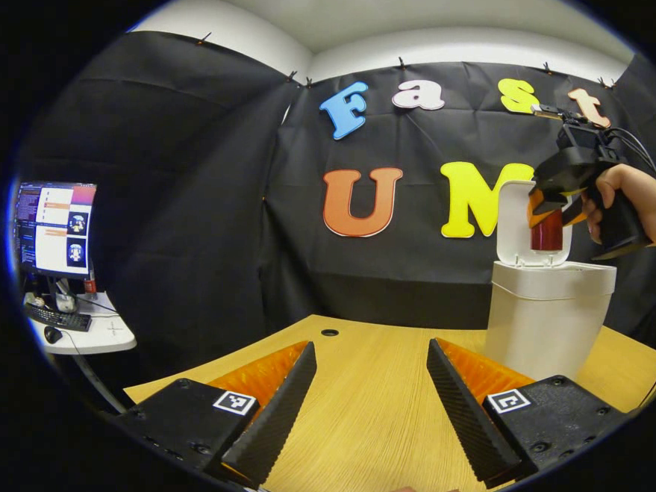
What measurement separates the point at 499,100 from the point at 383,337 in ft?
3.752

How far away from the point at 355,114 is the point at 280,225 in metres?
0.615

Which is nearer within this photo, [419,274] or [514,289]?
[514,289]

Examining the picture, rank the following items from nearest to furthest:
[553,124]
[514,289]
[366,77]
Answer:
[514,289] → [553,124] → [366,77]

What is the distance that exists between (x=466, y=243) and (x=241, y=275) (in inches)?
32.26

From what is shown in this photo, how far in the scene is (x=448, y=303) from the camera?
0.678 metres

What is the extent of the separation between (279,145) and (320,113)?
245 millimetres

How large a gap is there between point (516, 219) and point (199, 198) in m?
0.919

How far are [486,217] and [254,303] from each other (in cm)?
93.9

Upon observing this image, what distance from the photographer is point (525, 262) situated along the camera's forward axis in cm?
35.0

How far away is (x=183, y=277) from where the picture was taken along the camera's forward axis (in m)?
0.706

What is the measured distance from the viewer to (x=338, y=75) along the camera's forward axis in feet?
3.206

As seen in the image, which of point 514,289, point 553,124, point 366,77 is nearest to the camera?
point 514,289

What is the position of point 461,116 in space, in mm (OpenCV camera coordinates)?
(491, -591, 697)

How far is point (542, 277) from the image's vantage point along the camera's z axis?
21.4 centimetres

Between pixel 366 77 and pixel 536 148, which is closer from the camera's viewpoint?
pixel 536 148

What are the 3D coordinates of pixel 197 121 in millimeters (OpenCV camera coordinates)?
(-517, -511, 676)

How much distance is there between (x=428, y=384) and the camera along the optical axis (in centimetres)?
37.1

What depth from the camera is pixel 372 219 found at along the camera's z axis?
80.9 cm

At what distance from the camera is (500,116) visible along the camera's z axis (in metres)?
0.628

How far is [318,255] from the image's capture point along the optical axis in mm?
870

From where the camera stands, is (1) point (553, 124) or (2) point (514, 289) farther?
(1) point (553, 124)

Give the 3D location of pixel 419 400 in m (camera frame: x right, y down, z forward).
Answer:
(0.148, 0.321, 0.323)
